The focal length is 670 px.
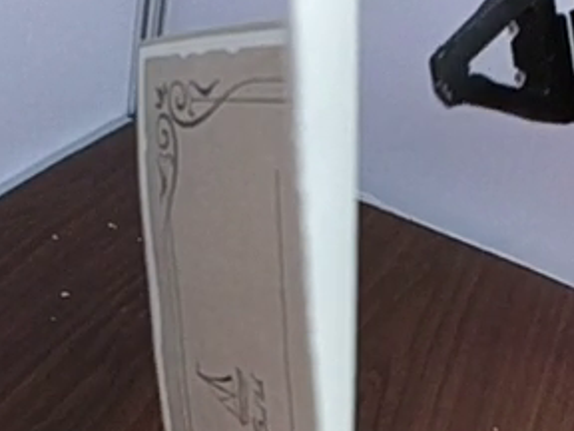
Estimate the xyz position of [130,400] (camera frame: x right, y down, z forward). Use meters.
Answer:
(-0.115, 0.131, 0.464)

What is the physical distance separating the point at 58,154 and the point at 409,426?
51.9 centimetres

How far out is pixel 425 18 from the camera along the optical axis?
0.719 metres

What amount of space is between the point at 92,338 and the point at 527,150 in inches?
20.06

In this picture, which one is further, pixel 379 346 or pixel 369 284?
pixel 369 284

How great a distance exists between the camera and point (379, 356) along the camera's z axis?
1.804 feet

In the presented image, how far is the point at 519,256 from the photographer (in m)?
0.786

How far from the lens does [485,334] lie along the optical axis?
1.970 feet

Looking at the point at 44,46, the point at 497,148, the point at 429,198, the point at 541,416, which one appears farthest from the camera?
the point at 429,198

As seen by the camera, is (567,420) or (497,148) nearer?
(567,420)

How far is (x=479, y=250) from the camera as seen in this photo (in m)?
0.723

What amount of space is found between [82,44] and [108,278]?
1.073 ft

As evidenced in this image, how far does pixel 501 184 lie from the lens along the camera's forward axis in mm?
759

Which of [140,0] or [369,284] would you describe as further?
[140,0]

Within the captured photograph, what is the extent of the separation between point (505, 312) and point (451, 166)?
0.695 feet

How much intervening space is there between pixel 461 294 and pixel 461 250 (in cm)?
8.2

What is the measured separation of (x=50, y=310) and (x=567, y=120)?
1.411 feet

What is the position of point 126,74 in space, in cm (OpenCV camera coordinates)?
(-21.4, -18.9, 86.9)

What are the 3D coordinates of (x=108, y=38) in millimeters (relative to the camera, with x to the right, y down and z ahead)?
(-222, -222, 803)

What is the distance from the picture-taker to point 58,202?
0.668 meters

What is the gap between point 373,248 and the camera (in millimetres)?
692

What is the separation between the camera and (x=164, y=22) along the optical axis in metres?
0.863

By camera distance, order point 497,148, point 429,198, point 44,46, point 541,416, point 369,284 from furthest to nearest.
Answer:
point 429,198
point 497,148
point 44,46
point 369,284
point 541,416
